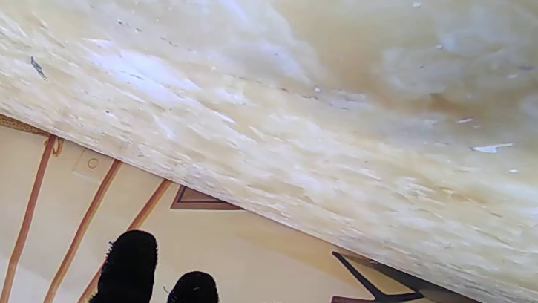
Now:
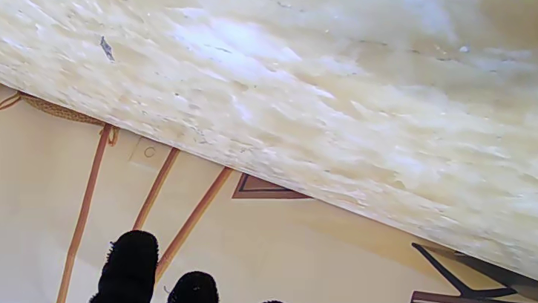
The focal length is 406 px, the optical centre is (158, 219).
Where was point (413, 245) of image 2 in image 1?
[333, 253]
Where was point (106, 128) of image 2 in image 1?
[51, 138]
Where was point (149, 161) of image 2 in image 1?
[92, 172]
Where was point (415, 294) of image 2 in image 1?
[334, 298]
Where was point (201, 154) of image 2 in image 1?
[142, 167]
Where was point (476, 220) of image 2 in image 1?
[375, 231]
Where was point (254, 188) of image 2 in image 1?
[191, 199]
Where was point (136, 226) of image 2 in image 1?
[85, 232]
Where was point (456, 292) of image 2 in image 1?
[371, 297]
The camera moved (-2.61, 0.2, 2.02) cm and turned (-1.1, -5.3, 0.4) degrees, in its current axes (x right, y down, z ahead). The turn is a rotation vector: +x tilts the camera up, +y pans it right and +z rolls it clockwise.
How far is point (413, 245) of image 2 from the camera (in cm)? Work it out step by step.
Same point in image 1: (333, 253)
Lens distortion: small
Without the rotation = (333, 253) rotated by (1.1, 5.3, -0.4) degrees = (379, 245)
Parallax in x = 379 - 413 = -34 px
Pixels from centre = 379 - 158 = 221 px
Depth = (focal length * move right - pixels from centre * move ahead) / parallax = (406 * (-2.61) - 221 * 2.02) / (-34) = (-1059.66 - 446.42) / (-34) = -1506.08 / (-34) = 44.3 cm
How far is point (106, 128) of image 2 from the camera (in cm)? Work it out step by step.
Same point in image 1: (51, 138)
Lens distortion: small
Without the rotation = (51, 138) rotated by (1.1, 5.3, -0.4) degrees = (89, 132)
Parallax in x = 89 - 106 = -17 px
Pixels from centre = 89 - 158 = -69 px
Depth = (focal length * move right - pixels from centre * move ahead) / parallax = (406 * (-2.61) - (-69) * 2.02) / (-17) = (-1059.66 - (-139.38)) / (-17) = -920.28 / (-17) = 54.1 cm
